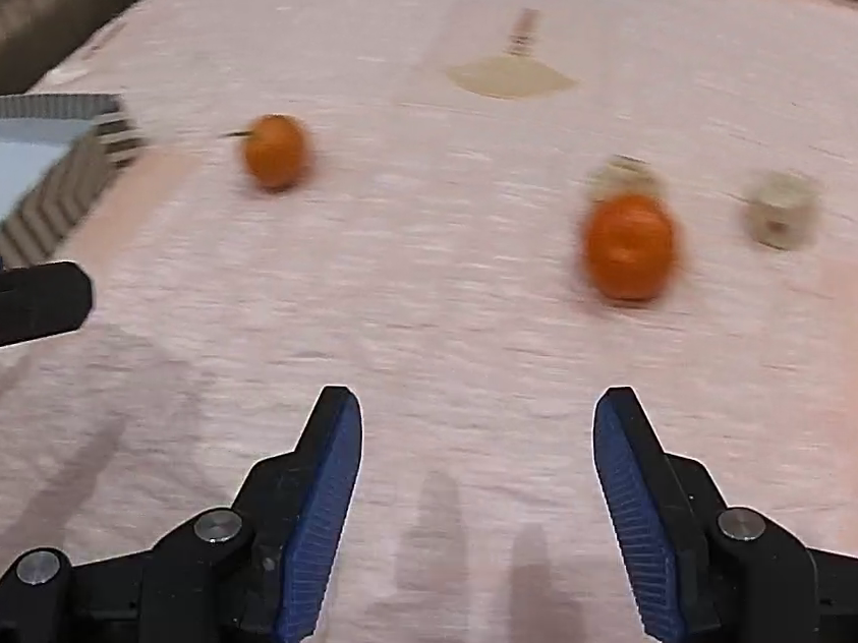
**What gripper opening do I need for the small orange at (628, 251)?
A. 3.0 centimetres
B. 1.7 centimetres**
A. 3.0 centimetres

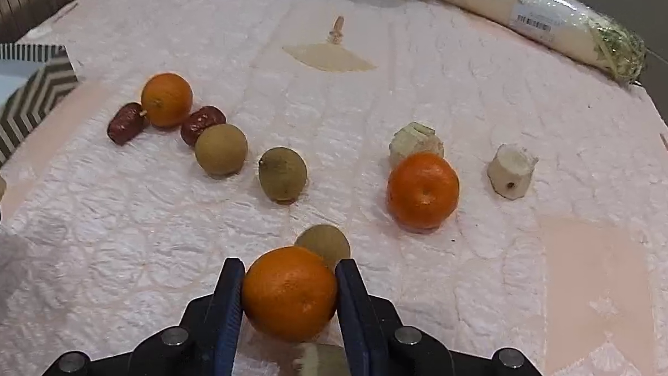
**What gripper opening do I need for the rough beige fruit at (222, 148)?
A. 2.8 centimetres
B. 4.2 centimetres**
A. 2.8 centimetres

